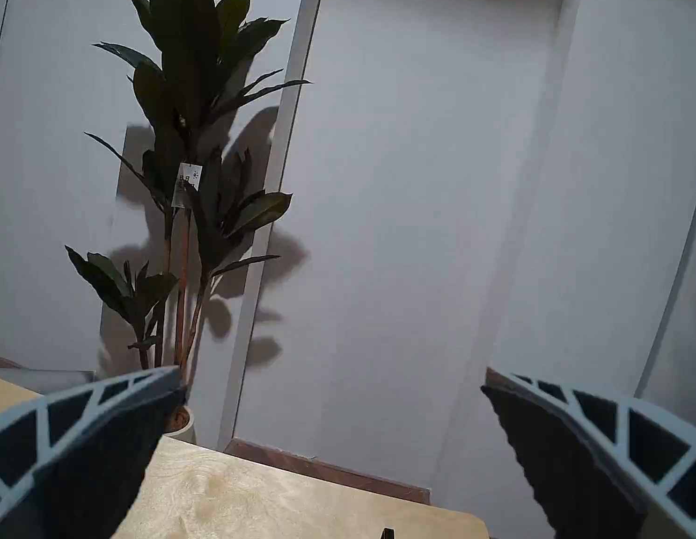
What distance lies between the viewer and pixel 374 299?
5.313 ft

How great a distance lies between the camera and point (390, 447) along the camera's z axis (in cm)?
171.7

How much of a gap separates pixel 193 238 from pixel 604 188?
1244 millimetres

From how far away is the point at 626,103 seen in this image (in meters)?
1.232

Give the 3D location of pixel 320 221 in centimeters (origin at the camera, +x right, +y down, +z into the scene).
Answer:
(-9.4, -16.6, 159.1)

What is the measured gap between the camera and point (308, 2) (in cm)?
134.0

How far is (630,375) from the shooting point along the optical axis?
137.4cm

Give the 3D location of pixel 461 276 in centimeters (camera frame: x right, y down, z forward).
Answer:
(39.3, 2.4, 156.3)

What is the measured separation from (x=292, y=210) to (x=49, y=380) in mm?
1035

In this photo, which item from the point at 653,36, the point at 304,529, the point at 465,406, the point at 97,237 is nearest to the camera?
the point at 304,529

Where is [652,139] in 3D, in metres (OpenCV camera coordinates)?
(0.899, -0.377, 1.241)

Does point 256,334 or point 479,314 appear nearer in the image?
point 479,314

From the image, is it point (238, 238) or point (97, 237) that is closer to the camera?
point (238, 238)

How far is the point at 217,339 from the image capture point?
1.511m

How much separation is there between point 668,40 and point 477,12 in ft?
1.943

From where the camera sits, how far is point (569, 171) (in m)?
1.287

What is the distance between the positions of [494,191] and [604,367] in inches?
25.94

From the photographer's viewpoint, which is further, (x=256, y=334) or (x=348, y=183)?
(x=256, y=334)

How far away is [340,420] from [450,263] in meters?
0.722

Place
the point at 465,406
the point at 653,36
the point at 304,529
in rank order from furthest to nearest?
the point at 465,406 > the point at 653,36 > the point at 304,529

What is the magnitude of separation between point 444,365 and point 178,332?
0.915 metres

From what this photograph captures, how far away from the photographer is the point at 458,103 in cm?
146.1

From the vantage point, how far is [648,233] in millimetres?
1292
